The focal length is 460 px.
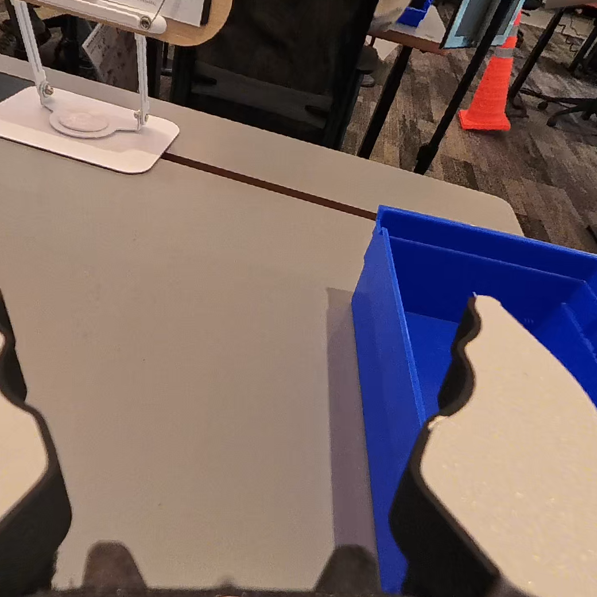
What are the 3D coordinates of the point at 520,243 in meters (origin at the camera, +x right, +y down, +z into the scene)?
(0.187, -0.047, 0.440)

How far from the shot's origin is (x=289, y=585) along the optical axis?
0.868 ft

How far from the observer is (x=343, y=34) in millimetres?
1176

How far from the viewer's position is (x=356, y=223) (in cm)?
58.9

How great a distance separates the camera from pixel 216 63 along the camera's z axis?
1.281 m

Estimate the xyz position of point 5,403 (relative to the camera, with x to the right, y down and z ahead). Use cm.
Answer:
(-5.2, 1.8, 7.4)

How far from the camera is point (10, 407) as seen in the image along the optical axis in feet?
0.240

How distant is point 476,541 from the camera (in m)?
0.065

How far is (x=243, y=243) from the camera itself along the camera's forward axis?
1.615ft

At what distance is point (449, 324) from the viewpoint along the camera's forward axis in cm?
48.7

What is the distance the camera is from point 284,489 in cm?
30.7

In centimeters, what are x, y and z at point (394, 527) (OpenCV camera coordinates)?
(1.5, 3.8, 7.8)
